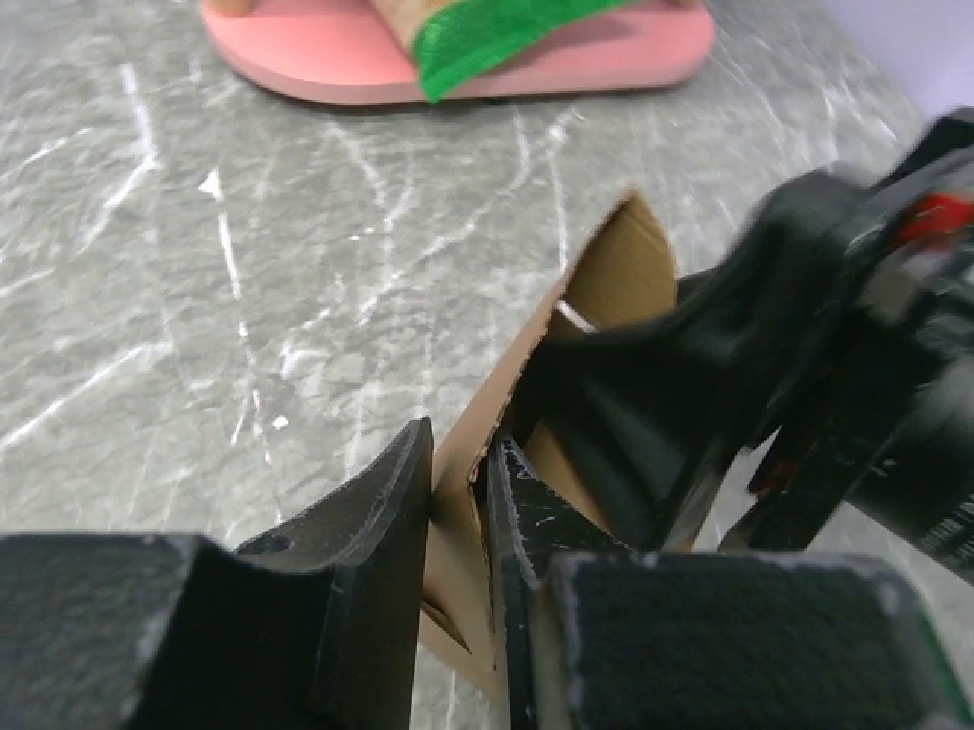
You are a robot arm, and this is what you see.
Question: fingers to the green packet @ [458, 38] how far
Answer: About 30.8 cm.

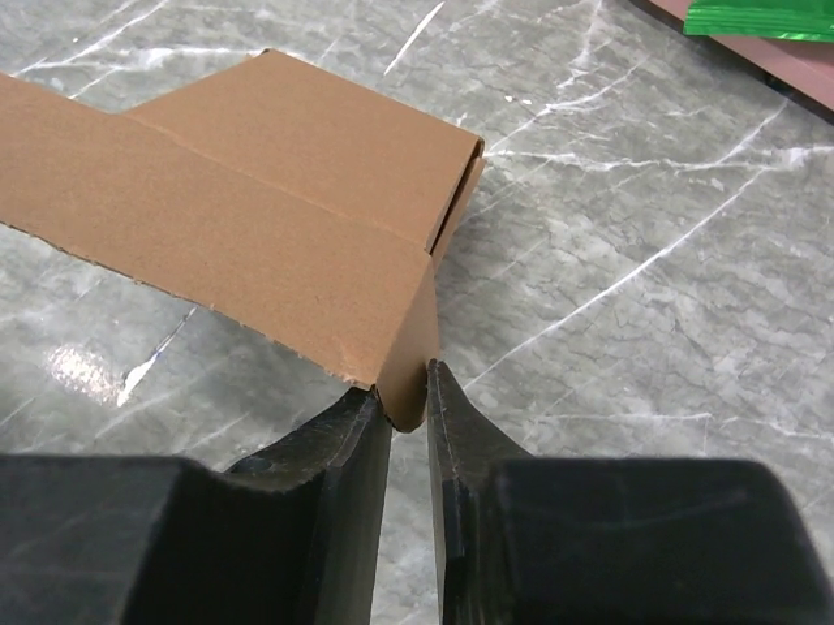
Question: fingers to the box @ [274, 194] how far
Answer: About 6.3 cm.

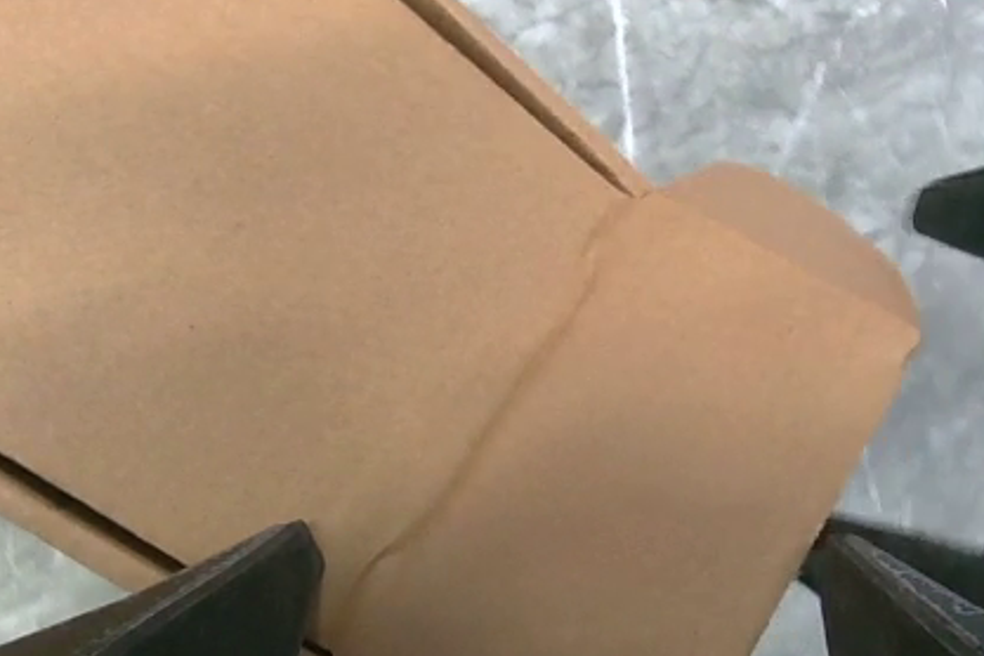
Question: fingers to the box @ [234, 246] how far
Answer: About 7.5 cm.

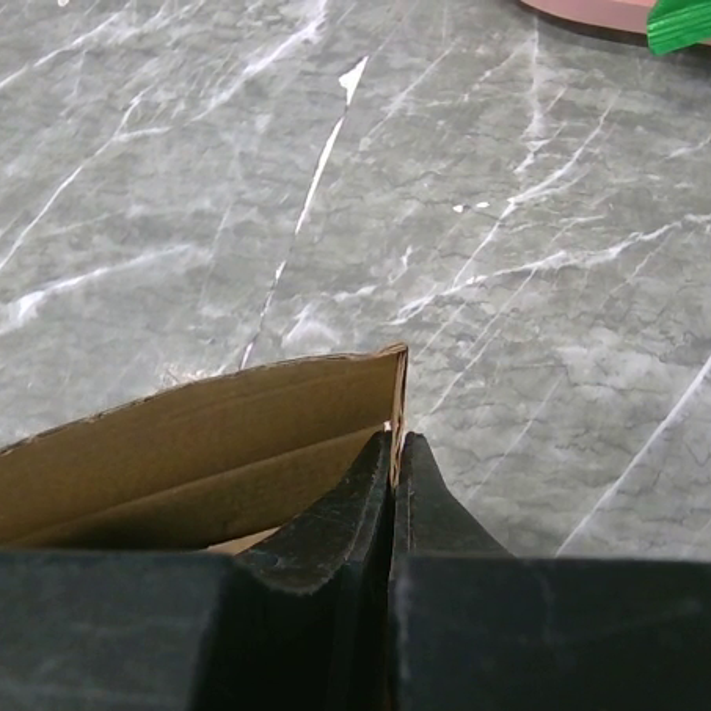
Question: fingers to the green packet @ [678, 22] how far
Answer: About 21.2 cm.

